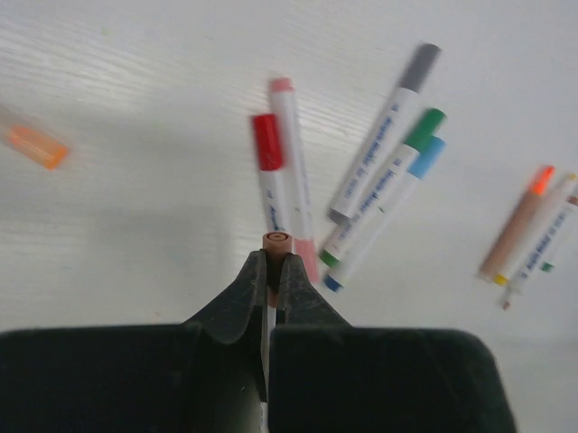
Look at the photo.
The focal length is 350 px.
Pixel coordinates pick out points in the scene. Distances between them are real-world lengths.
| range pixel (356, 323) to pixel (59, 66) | 233 millimetres |
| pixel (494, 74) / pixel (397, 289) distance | 165 millimetres |
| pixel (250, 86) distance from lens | 187 millimetres |
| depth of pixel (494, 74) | 242 millimetres |
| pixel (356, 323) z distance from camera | 258 millimetres |
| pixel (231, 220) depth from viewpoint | 204 millimetres |
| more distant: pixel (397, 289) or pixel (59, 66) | pixel (397, 289) |
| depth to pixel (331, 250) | 225 millimetres |
